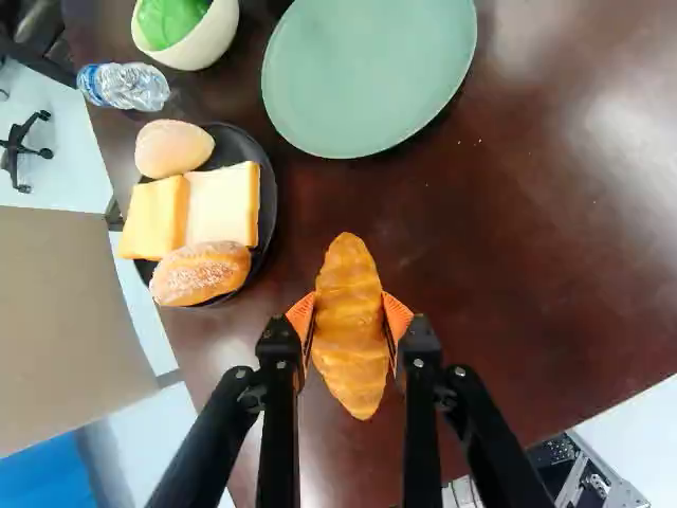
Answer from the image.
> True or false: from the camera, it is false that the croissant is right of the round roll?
false
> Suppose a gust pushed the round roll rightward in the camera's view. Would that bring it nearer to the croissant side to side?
yes
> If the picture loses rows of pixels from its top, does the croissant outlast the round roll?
yes
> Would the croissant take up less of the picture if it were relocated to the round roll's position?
yes
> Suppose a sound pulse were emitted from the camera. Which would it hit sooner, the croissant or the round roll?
the croissant
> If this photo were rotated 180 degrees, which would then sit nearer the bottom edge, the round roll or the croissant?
the round roll
